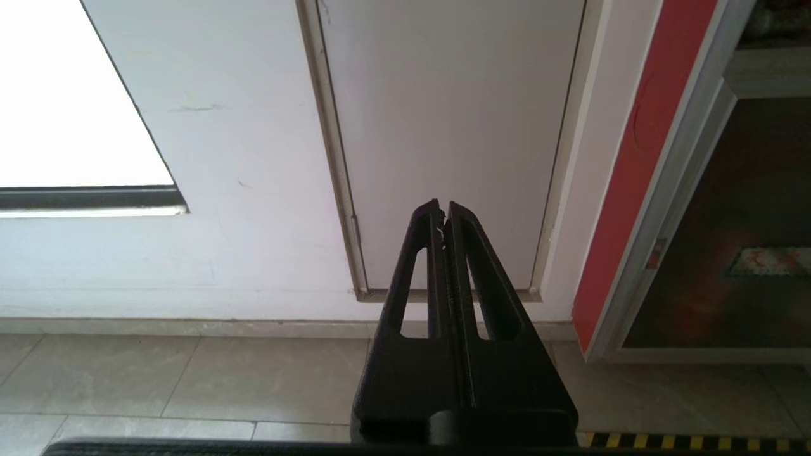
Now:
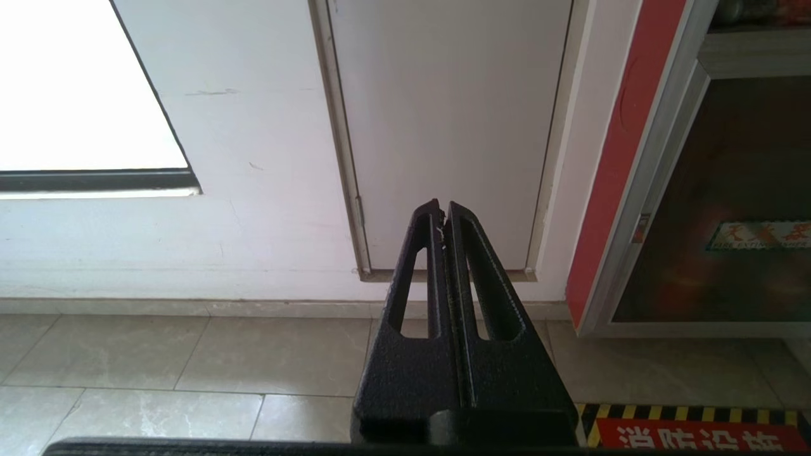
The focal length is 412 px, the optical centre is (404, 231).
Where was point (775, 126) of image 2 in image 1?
[806, 148]
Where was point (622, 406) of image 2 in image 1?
[633, 435]
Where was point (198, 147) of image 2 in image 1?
[183, 165]
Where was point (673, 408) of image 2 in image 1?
[687, 437]
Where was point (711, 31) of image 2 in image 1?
[739, 48]
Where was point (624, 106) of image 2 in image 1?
[638, 124]
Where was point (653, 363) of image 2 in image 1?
[665, 388]
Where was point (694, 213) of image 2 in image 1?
[714, 238]
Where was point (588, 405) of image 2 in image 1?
[597, 434]
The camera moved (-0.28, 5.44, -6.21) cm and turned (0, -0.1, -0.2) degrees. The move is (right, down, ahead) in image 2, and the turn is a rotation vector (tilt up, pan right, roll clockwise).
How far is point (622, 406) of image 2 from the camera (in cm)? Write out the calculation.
In image 1: (633, 435)
Lens distortion: small
With the camera's turn undone = (633, 435) rotated by (0, 0.1, 0.2) degrees = (633, 436)
Shift in y = 436 - 406 = 30 px
Pixels from centre = 436 - 231 = 205 px
Depth = (focal length · move down - pixels from centre · move ahead) / shift = (412 · 5.44 - 205 · (-6.21)) / 30 = (2241.28 - (-1273.05)) / 30 = 3514.33 / 30 = 117.1 cm
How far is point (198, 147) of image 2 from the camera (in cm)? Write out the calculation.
In image 1: (183, 165)
Lens distortion: small
With the camera's turn undone = (183, 165) rotated by (0, 0.1, 0.2) degrees = (184, 164)
Shift in y = 164 - 147 = 17 px
Pixels from centre = 164 - 231 = -67 px
Depth = (focal length · move down - pixels from centre · move ahead) / shift = (412 · 5.44 - (-67) · (-6.21)) / 17 = (2241.28 - 416.07) / 17 = 1825.21 / 17 = 107.4 cm
